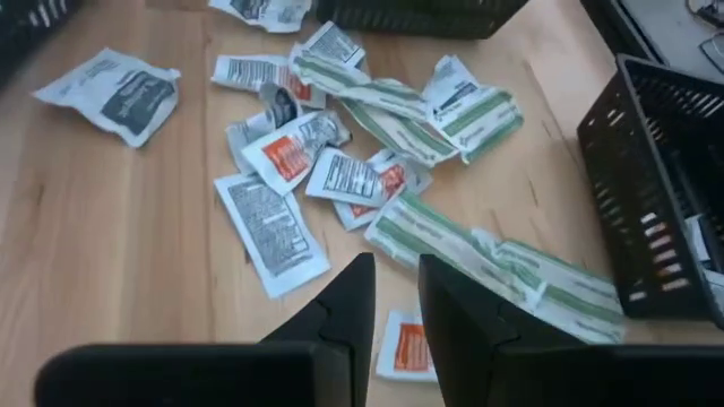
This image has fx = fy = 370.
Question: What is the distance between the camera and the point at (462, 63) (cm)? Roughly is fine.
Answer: 26 centimeters.

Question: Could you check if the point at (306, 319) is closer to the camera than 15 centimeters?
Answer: Yes.

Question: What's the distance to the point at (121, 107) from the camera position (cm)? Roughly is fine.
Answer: 18 centimeters.

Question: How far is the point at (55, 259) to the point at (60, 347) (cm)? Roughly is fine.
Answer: 4 centimeters.

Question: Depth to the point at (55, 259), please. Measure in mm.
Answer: 147 millimeters.

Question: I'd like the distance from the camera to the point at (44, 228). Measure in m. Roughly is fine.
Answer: 0.15 meters.

